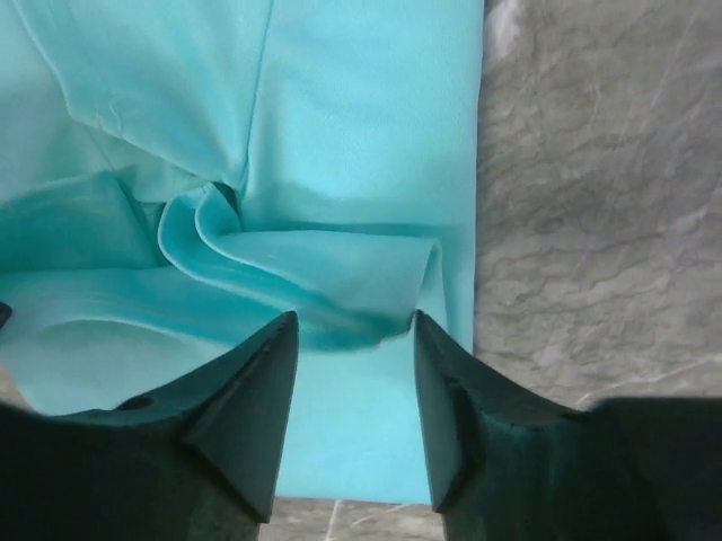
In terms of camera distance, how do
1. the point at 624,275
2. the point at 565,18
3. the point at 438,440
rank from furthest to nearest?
the point at 624,275 → the point at 565,18 → the point at 438,440

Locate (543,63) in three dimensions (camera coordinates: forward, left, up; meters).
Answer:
(0.159, -0.063, 0.074)

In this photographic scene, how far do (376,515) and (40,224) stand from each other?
23.7 centimetres

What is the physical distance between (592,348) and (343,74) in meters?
0.16

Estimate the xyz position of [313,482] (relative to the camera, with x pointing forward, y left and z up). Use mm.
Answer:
(231, 30, -112)

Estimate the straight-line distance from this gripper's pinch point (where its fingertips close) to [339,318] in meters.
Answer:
0.02

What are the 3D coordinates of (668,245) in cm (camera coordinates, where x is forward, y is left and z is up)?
(17.5, -11.9, 0.9)

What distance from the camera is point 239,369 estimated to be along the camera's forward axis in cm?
9.4

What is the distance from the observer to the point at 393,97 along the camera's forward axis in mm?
162

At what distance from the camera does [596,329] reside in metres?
0.19

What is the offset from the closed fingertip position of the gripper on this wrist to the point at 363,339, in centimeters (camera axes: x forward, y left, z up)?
(2.2, -0.3, -0.9)

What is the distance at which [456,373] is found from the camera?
0.297ft

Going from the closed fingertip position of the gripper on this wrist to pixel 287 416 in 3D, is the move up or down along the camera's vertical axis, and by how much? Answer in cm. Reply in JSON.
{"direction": "down", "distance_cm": 2.5}

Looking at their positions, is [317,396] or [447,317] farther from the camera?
[317,396]

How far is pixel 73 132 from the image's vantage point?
0.19 m

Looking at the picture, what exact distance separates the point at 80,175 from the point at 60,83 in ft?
0.12

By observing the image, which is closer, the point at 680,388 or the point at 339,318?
the point at 339,318

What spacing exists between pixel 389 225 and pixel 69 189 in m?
0.14

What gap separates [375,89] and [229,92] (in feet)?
0.18

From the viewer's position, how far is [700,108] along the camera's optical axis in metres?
0.15

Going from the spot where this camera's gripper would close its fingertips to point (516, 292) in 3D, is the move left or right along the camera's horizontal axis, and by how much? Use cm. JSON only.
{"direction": "right", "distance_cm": 7.0}

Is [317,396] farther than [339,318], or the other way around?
[317,396]

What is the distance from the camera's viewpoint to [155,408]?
7.1 cm

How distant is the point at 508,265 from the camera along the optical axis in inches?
7.50

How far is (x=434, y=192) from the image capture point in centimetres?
17.2

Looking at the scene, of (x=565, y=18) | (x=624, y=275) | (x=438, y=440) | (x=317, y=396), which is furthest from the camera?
(x=317, y=396)

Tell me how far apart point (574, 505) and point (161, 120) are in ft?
0.60
